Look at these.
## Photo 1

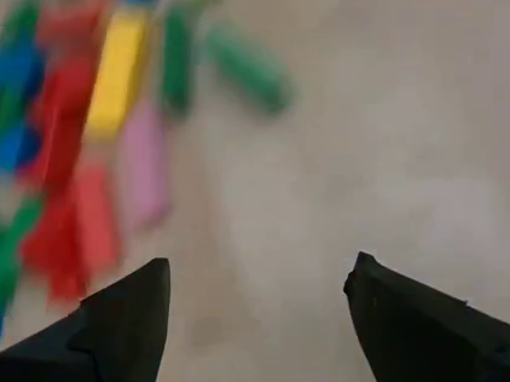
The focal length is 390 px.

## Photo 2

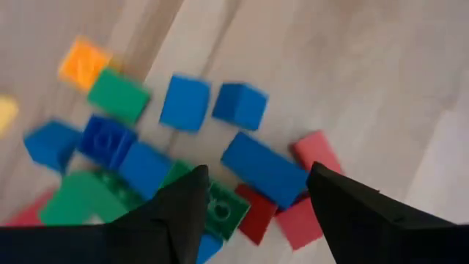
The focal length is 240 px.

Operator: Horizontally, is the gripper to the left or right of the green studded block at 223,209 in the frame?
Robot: right
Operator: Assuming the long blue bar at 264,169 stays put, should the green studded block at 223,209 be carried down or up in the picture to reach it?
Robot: up
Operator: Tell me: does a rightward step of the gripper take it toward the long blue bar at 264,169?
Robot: yes
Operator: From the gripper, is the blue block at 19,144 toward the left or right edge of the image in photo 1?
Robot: left
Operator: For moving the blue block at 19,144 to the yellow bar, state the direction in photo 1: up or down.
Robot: up
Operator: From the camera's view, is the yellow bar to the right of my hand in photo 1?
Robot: no
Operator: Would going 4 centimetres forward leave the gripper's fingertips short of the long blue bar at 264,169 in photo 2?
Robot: yes
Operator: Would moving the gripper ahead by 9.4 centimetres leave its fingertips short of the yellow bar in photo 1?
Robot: yes
